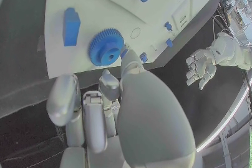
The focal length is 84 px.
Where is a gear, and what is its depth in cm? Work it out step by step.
Position in the image: (105, 47)
Edge pixels: (88, 56), (123, 39)
Apparent size = √((123 − 88)² + (56 − 39)²) = 39 px
Real size ≈ 5.8 cm
Depth = focal length × real size / apparent size = 84 × 5.8 / 39 = 12.5 cm
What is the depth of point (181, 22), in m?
0.208
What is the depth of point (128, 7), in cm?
8.6
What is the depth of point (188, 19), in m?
0.221
